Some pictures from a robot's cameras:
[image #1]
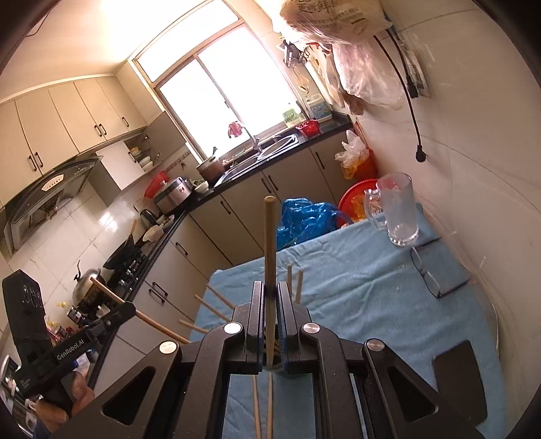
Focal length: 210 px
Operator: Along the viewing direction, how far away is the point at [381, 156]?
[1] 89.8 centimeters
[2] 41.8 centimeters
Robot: 1
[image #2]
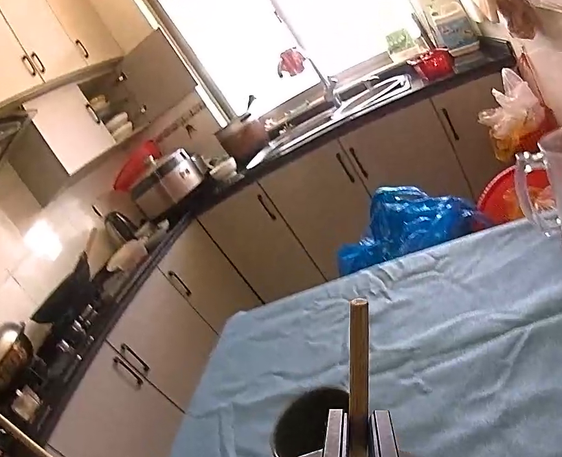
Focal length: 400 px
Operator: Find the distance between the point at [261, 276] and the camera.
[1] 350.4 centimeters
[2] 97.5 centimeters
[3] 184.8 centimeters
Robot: 3
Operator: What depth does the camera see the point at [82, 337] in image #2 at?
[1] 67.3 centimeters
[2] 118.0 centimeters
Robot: 2
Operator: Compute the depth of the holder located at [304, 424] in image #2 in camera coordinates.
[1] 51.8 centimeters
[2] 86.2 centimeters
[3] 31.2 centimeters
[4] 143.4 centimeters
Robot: 3
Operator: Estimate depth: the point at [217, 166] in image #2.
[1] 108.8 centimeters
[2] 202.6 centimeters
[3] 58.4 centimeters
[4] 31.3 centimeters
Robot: 2
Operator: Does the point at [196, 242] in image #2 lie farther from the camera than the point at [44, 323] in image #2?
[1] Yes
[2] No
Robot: 1
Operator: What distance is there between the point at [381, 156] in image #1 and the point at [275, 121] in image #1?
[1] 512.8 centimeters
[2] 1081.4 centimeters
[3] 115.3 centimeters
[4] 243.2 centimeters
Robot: 3
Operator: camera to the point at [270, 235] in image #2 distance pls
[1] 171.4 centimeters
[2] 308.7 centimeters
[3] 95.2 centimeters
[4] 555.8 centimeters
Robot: 1
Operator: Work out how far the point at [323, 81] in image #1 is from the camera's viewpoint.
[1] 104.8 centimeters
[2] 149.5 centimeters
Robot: 1
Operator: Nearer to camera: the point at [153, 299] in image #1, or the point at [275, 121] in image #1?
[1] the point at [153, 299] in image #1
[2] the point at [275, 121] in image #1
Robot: 1
